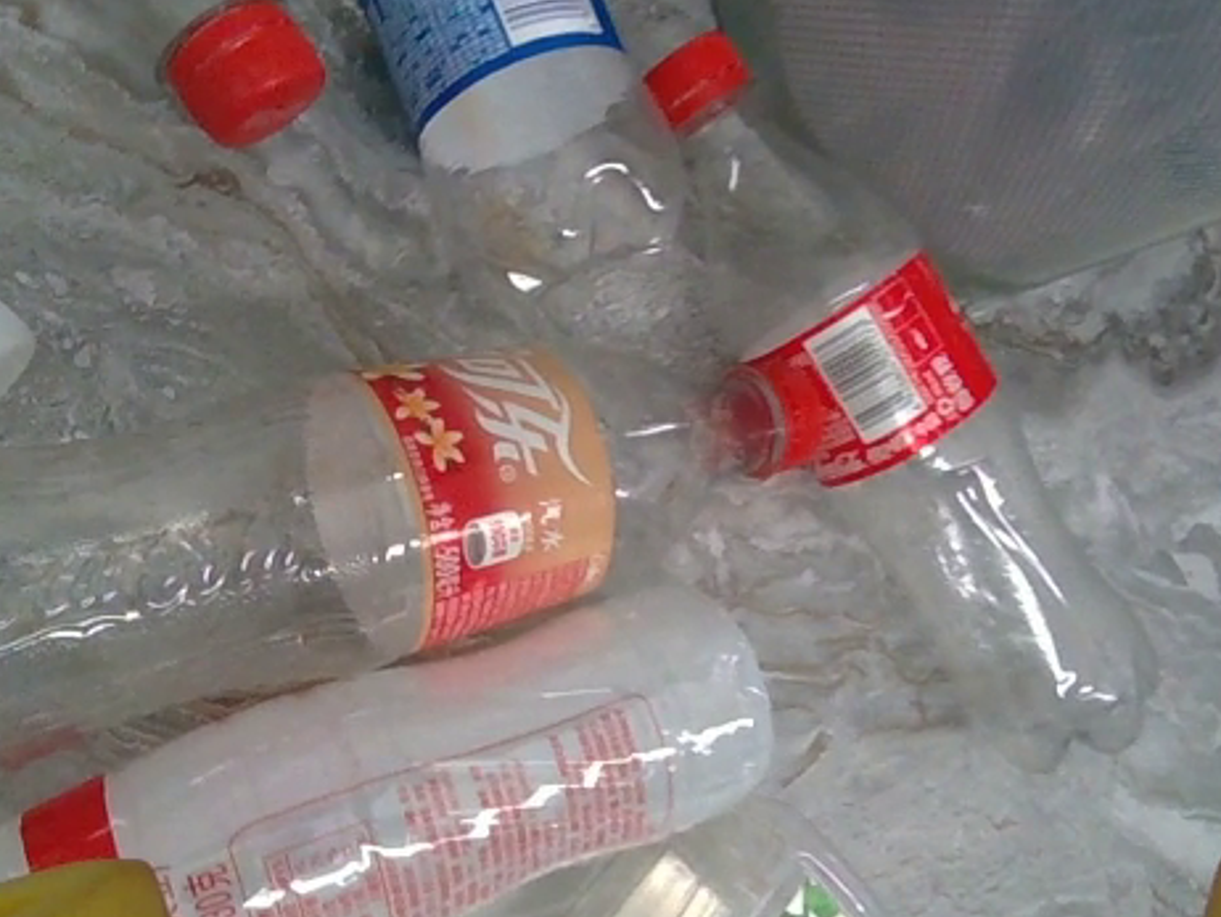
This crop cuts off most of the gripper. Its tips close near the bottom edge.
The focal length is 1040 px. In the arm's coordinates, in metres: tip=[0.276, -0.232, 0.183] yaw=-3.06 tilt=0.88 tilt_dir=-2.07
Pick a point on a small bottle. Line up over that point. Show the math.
Small bottle: at (14, 595)
Spot straight below the gripper: (330, 851)
Error right in the picture ≈ -0.054 m
Error up in the picture ≈ 0.041 m
Picture right, in the arm's axes = (cos(yaw), sin(yaw)) = (cos(-3.06), sin(-3.06)) = (-0.997, -0.082)
Picture up, in the arm's axes = (-sin(yaw), cos(yaw)) = (0.082, -0.997)
Move = error right · picture right + error up · picture up = -0.054 · (-0.997, -0.082) + 0.041 · (0.082, -0.997) = (0.057, -0.036) m
Goal = tip + move = (0.276, -0.232) + (0.057, -0.036) = (0.333, -0.268) m
Distance to move = √(0.057² + (-0.036)²) = 0.067 m
Already lined up (within 0.02 m)? 0.067 ≥ 0.02, so no
